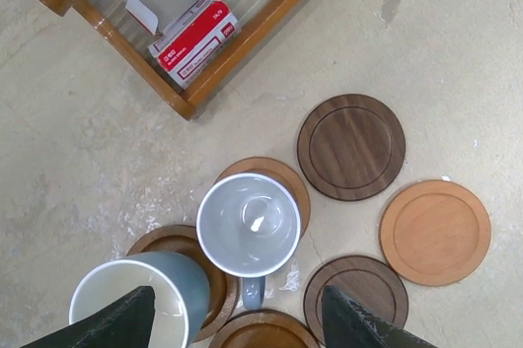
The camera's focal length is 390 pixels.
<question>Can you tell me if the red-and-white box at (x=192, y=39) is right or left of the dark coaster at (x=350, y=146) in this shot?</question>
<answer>Left</answer>
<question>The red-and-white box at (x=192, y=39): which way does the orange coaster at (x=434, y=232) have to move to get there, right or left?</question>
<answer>Left</answer>
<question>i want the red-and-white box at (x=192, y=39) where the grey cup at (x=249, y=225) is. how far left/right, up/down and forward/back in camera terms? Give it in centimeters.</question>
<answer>Right: 4.3 centimetres, down: 14.5 centimetres and forward: 3.6 centimetres</answer>
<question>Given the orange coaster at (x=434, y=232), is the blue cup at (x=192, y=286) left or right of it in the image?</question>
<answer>Left</answer>
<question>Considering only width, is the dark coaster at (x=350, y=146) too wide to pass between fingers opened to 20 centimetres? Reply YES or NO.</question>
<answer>NO</answer>
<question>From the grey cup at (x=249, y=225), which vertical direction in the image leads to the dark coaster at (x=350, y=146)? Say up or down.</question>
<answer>Up</answer>
